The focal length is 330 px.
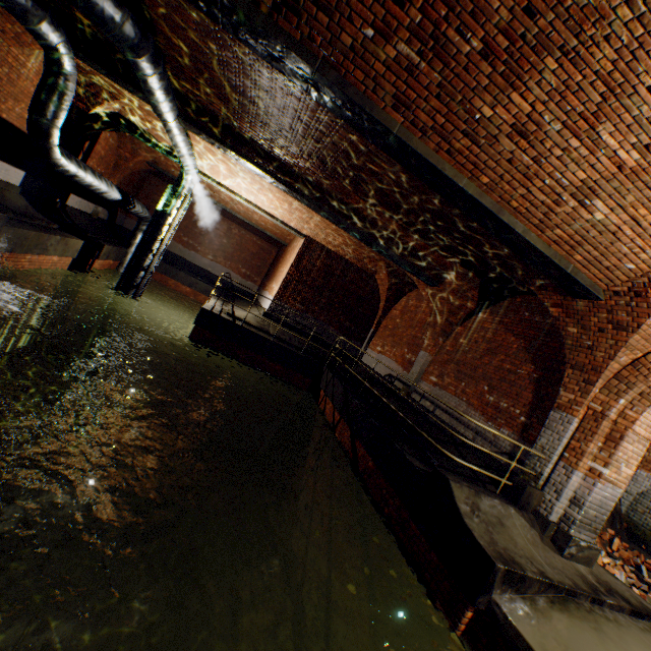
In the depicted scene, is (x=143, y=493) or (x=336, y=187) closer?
(x=336, y=187)

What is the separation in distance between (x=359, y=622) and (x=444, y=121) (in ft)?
26.4

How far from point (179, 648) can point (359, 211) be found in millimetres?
10157

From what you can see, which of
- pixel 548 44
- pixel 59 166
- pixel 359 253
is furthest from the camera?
pixel 359 253

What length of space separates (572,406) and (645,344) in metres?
1.60

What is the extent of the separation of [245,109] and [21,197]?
932cm

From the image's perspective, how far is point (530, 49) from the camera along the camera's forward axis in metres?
3.00

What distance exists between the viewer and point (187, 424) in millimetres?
11852

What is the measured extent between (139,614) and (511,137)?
33.8ft

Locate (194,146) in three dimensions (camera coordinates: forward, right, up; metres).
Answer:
(11.25, -4.52, 6.17)

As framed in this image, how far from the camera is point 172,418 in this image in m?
11.7

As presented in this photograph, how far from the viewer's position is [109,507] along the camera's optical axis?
8453mm

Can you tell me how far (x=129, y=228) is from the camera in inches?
826

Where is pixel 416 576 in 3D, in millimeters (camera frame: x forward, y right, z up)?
(5078, 1420, -3912)

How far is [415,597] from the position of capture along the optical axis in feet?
16.6

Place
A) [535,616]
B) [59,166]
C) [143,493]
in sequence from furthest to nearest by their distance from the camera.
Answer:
1. [143,493]
2. [59,166]
3. [535,616]

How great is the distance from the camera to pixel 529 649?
3.70 meters

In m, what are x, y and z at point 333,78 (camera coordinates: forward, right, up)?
(4.06, 0.10, 3.08)

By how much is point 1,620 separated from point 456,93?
34.1ft

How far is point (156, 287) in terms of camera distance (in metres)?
19.9

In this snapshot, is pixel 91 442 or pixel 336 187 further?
pixel 91 442

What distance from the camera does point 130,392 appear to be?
43.8 feet

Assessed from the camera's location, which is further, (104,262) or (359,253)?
(104,262)
